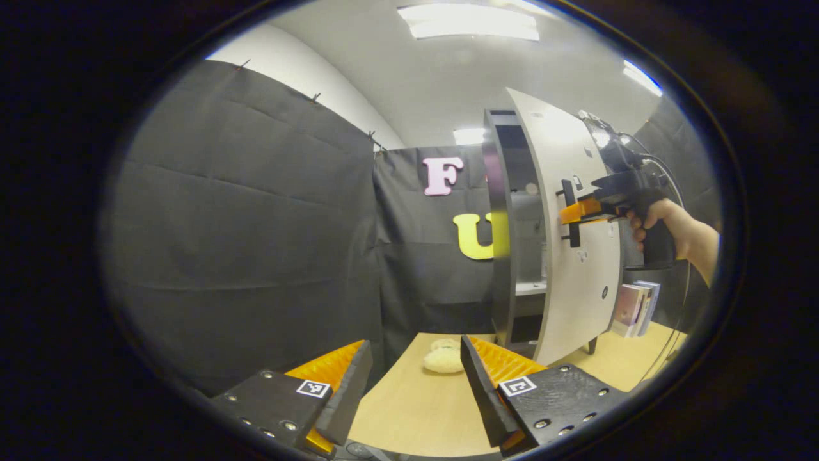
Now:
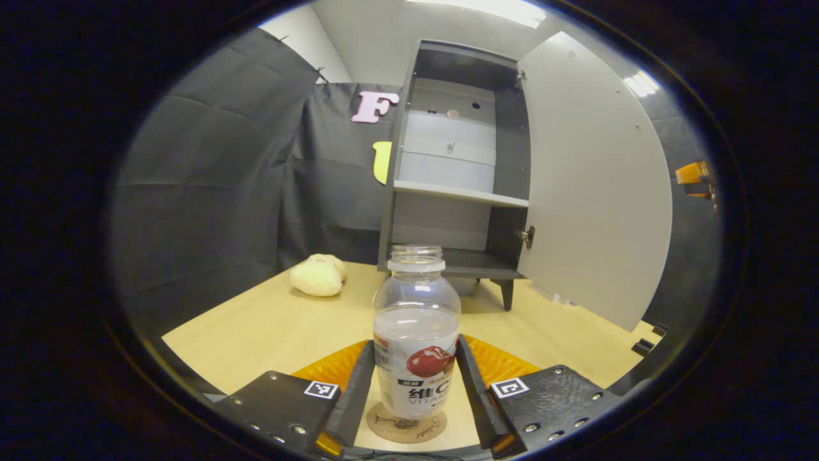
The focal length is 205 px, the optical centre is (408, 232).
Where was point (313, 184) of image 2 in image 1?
[407, 266]
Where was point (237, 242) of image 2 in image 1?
[340, 328]
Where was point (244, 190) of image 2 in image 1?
[340, 281]
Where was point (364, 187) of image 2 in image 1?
[455, 264]
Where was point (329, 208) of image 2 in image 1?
[426, 288]
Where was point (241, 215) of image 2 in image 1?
[341, 304]
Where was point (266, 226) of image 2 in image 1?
[367, 310]
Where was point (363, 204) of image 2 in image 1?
[460, 282]
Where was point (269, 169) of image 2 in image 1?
[359, 256]
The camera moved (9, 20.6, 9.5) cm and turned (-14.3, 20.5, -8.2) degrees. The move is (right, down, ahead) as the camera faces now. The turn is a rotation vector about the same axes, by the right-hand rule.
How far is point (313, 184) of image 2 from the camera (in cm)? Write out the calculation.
Match in image 1: (407, 266)
Lens distortion: too large to triangulate
Depth ≈ 103.5 cm
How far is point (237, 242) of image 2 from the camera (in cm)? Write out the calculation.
Match in image 1: (340, 328)
Lens distortion: too large to triangulate
Depth ≈ 71.6 cm
